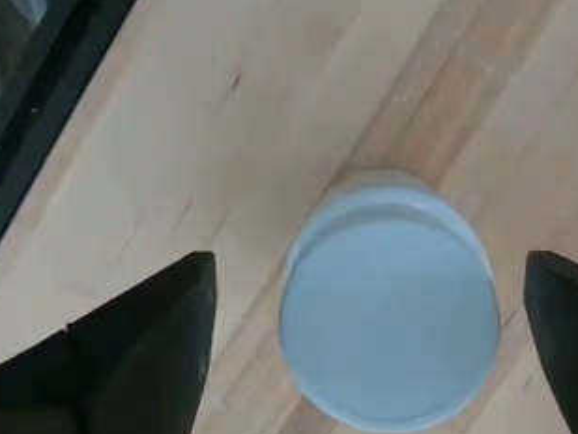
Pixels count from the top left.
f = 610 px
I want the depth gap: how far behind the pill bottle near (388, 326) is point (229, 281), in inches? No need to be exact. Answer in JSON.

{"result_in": 3}

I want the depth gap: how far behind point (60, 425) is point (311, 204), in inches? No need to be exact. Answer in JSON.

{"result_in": 4}

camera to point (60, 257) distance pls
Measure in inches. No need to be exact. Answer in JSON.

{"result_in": 7}

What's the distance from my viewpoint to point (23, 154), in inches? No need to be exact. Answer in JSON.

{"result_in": 7}

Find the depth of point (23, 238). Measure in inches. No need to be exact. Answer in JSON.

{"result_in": 7}

